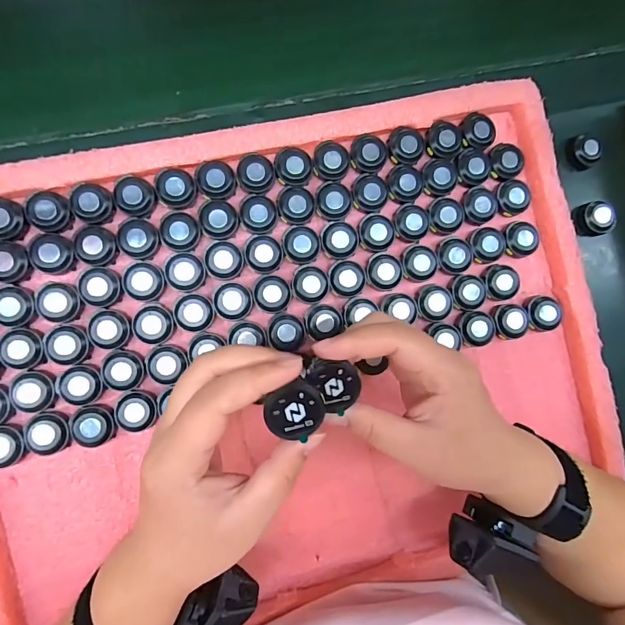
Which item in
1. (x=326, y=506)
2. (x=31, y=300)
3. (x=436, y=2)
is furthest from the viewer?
(x=436, y=2)

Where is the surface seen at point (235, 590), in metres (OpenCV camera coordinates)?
(-0.049, 0.176, 0.246)

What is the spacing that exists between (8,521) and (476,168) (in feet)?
1.462

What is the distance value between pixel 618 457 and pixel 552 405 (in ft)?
0.206

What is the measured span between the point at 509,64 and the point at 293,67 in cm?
20.6

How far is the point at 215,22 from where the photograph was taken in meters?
0.333

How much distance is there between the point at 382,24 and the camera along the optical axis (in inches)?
15.01

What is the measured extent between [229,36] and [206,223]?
178mm

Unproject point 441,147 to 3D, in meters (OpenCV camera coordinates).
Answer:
(0.105, -0.135, 0.316)

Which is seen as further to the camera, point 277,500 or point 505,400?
point 505,400

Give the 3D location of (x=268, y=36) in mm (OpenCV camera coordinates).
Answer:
(-39, -244, 342)

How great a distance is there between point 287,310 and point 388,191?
4.92 inches

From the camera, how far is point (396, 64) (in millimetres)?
360

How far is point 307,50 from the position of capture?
1.147 ft

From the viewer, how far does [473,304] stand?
31.5 centimetres

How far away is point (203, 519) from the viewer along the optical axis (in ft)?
0.574

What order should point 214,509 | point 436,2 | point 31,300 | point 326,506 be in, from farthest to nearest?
point 436,2, point 326,506, point 31,300, point 214,509

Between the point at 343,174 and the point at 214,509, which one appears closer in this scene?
the point at 214,509

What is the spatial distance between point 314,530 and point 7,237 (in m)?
0.318

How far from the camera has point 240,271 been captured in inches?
11.81

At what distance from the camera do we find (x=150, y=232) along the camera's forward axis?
28.8 cm

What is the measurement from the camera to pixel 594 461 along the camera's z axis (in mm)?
329
